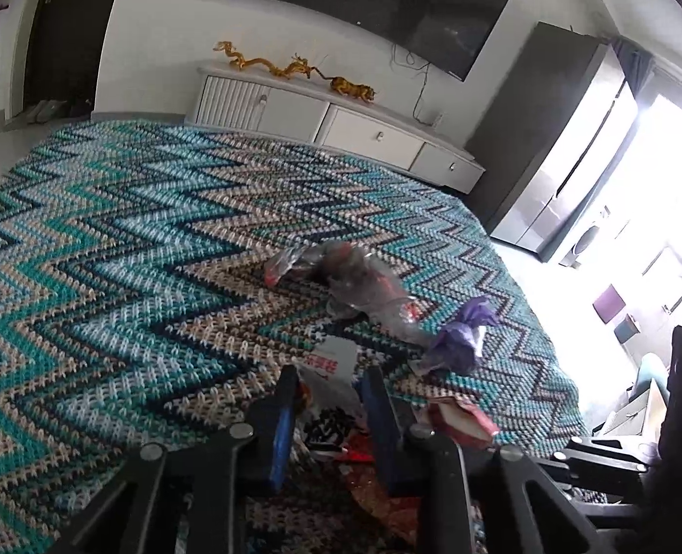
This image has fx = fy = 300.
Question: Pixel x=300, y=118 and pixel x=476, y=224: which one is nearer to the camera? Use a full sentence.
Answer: Of pixel x=300, y=118 and pixel x=476, y=224, the one in front from the camera's view is pixel x=476, y=224.

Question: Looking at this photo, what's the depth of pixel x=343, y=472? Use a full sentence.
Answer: The depth of pixel x=343, y=472 is 10 cm.

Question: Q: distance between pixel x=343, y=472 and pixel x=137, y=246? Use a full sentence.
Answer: In the real scene, pixel x=343, y=472 and pixel x=137, y=246 are separated by 17 cm, point to point.

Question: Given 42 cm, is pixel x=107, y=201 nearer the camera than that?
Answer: Yes.

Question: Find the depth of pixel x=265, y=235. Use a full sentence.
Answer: Measured from the camera, pixel x=265, y=235 is 21 cm away.

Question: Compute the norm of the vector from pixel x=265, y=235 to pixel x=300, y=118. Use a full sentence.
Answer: The direct distance between pixel x=265, y=235 and pixel x=300, y=118 works out to 131 cm.

